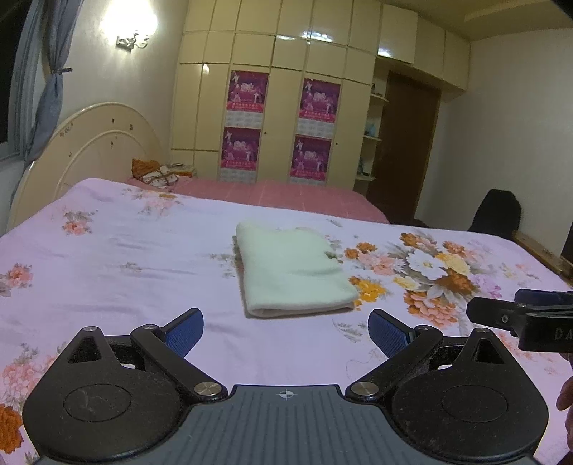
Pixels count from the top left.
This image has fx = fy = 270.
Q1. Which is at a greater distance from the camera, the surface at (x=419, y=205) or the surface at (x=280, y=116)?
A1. the surface at (x=419, y=205)

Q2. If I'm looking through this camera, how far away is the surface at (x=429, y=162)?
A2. 3.31 m

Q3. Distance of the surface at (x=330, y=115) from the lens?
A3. 2.55 m

